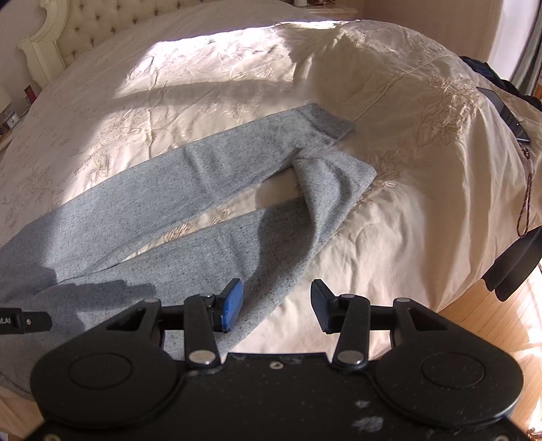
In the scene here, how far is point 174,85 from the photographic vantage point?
2.029 feet

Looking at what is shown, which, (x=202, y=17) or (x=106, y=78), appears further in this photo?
(x=202, y=17)

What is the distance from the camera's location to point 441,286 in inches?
12.41

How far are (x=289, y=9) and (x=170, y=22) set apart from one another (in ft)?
2.354

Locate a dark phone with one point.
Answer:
(504, 112)

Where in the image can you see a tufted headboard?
[68, 30]

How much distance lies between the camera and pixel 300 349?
0.962ft

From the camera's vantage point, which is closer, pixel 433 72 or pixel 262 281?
pixel 262 281

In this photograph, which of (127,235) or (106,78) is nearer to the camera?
(127,235)

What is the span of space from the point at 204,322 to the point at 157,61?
113.6cm

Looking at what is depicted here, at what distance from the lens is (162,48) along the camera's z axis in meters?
0.917

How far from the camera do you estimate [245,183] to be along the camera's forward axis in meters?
0.403

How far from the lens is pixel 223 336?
27.2cm

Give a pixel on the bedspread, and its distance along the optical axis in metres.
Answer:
(406, 221), 0.343 metres

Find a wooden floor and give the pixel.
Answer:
[491,322]

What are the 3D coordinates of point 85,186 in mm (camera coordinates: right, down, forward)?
(-424, -81, 432)

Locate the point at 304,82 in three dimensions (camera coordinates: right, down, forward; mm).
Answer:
(64, -351, 557)

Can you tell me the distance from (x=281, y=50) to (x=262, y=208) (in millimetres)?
611

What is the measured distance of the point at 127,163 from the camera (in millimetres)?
456

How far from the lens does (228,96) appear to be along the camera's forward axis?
55.4 centimetres

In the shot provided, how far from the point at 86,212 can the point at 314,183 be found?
43.3cm
